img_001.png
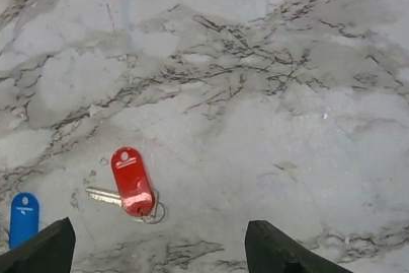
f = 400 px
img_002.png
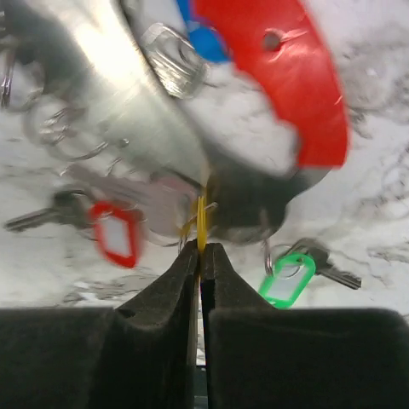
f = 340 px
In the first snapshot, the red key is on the left.
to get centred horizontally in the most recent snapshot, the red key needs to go right.
